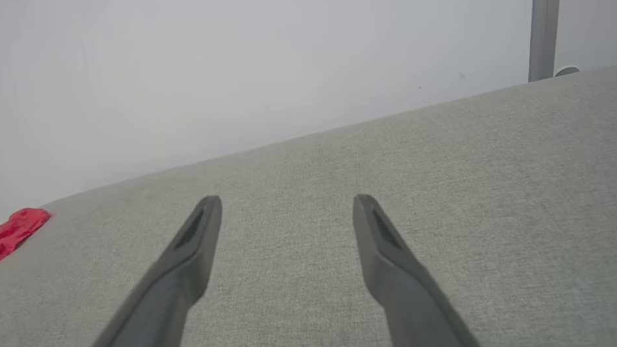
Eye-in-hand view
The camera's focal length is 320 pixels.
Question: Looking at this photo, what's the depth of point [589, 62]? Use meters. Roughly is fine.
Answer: 0.54 meters

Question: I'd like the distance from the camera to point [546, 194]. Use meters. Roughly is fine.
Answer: 0.24 meters

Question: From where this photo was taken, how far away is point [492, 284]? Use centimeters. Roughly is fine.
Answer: 20 centimeters

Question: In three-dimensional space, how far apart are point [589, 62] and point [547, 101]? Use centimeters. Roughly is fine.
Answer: 33 centimeters

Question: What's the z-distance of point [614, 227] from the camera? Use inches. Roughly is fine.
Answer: 8 inches

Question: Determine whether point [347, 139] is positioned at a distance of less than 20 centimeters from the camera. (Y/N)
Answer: N

